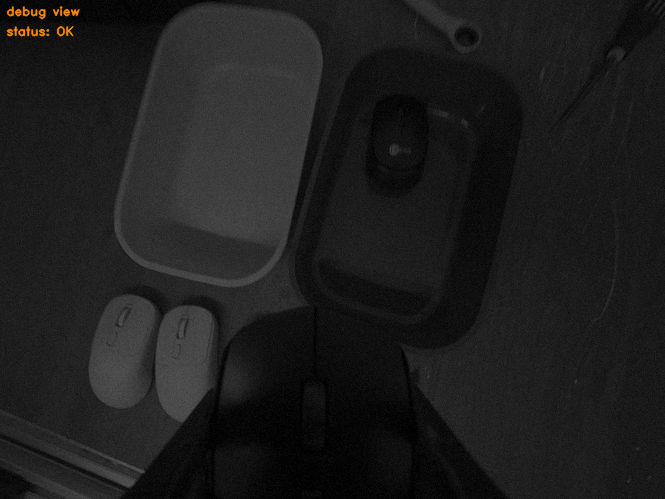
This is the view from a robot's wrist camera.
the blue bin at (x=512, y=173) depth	23.9 centimeters
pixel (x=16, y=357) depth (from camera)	29.8 centimeters
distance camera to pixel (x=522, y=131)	24.1 centimeters
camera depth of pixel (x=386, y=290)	29.5 centimeters
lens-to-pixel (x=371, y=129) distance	29.2 centimeters
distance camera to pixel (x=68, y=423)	29.0 centimeters
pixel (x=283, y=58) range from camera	30.2 centimeters
